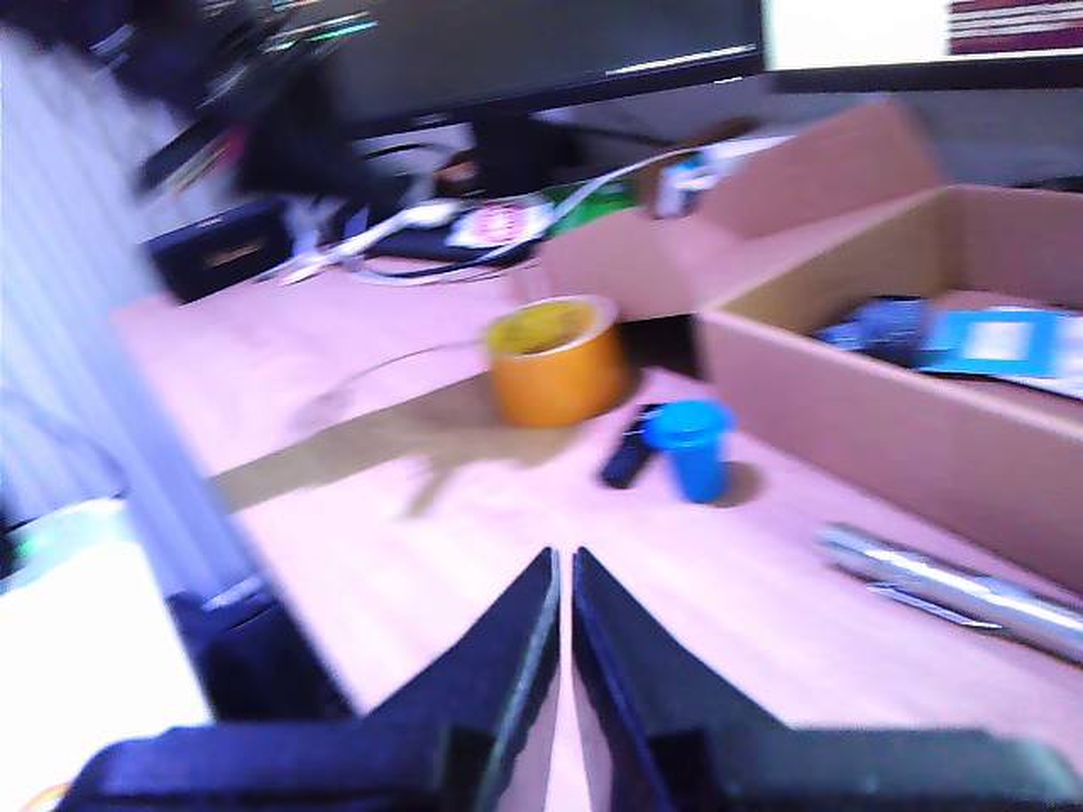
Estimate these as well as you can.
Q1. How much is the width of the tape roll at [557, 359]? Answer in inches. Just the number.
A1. 3

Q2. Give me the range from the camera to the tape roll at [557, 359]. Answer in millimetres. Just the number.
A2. 443

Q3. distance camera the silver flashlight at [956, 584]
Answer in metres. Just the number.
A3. 0.28

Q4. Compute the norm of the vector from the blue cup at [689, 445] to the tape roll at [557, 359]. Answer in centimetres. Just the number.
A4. 12

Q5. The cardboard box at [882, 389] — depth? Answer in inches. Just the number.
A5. 12

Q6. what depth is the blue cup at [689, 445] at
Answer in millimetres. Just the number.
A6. 349

